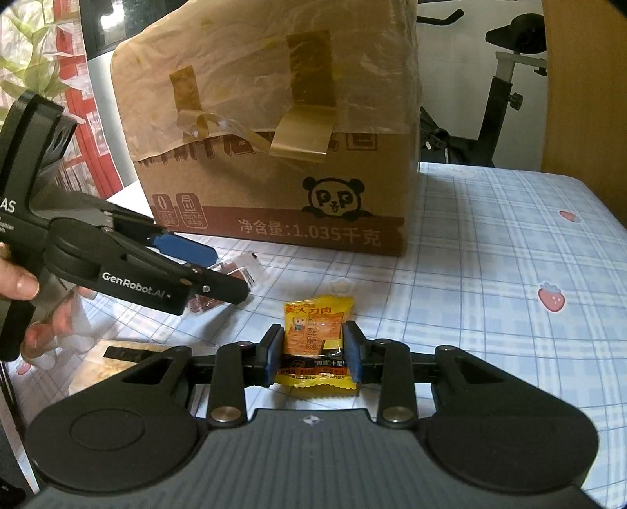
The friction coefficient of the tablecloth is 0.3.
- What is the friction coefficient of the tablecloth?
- It is 0.3.
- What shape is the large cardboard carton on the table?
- It is a rectangular box shape.
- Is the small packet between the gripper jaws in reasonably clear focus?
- Yes, the packet is in reasonably clear focus.
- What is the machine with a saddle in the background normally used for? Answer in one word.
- Exercise
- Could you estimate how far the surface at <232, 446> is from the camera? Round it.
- approx. 0.04 m
